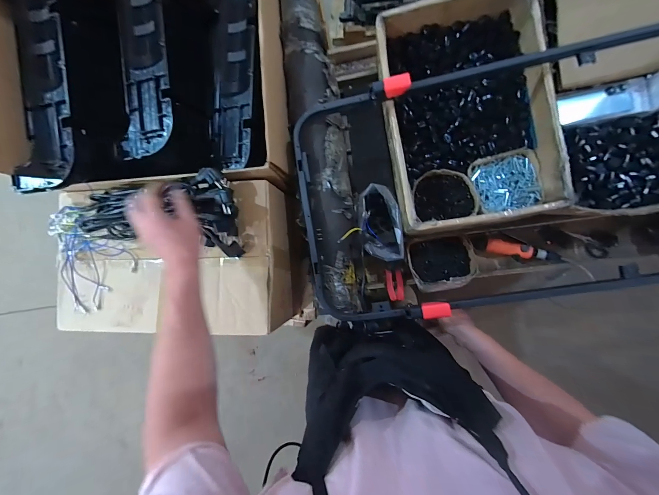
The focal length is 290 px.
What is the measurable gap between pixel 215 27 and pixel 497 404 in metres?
0.990

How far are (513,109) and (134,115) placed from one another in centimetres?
93.4

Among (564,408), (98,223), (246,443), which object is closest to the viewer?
(564,408)

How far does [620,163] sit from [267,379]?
5.425ft

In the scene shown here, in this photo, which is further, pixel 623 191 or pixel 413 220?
pixel 623 191

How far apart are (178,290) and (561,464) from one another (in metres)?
0.513

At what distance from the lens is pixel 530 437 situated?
292mm

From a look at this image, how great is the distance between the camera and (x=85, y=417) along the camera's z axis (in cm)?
184.6

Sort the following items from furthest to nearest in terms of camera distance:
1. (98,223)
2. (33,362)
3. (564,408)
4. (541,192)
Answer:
(33,362), (541,192), (98,223), (564,408)

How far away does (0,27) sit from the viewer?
2.068ft

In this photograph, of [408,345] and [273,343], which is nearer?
[408,345]

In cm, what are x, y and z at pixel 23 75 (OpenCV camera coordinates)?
(-65.5, -36.8, 62.0)

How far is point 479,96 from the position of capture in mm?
762

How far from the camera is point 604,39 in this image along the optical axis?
2.072 ft

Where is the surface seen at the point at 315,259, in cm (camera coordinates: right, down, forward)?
(-3.1, 2.7, 65.0)

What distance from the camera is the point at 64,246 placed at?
70.7 centimetres

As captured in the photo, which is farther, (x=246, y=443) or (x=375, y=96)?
(x=246, y=443)

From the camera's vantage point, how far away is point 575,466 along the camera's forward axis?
0.885 feet

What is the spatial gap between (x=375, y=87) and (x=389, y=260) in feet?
1.384

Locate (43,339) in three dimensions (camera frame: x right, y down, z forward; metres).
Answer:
(-1.836, 0.591, 1.854)

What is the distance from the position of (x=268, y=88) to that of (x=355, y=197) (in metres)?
0.318

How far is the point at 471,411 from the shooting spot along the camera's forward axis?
33.3 centimetres

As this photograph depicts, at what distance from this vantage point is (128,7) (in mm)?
684
